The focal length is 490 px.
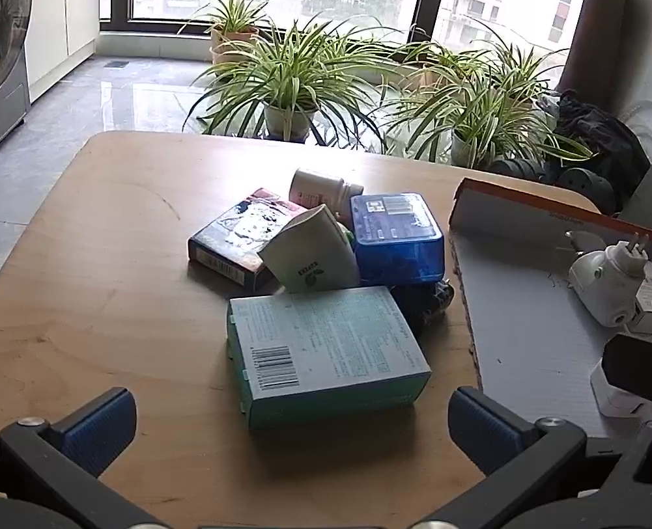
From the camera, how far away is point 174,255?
338 mm

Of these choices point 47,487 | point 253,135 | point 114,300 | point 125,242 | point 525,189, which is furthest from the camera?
point 253,135

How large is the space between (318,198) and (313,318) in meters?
0.142

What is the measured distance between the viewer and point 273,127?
123.7 centimetres

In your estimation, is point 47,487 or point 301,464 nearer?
point 47,487

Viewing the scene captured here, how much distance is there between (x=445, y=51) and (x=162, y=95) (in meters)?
0.995

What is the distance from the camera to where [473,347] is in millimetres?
318

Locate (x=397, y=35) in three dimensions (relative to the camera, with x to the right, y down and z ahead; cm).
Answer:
(29.7, -91.9, 178.9)

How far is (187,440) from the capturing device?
0.232 metres

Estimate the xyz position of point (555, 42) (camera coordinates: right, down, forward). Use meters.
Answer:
(0.981, -0.941, 1.746)

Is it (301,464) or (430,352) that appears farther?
(430,352)

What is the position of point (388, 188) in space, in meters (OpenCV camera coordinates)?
(0.060, -0.073, 0.458)

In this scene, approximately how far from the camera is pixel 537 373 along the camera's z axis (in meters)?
0.306

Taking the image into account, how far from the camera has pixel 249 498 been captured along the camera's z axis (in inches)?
8.43

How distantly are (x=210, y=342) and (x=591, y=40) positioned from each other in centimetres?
176.9

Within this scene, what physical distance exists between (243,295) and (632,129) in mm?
1677

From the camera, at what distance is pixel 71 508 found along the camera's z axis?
0.196 ft

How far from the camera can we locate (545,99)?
4.986 feet

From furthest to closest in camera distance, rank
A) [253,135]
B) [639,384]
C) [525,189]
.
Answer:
[253,135] > [525,189] > [639,384]

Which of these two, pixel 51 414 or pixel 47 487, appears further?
pixel 51 414

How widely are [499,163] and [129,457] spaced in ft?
3.567

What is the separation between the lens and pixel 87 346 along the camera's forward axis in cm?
26.3

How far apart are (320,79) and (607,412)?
1090mm
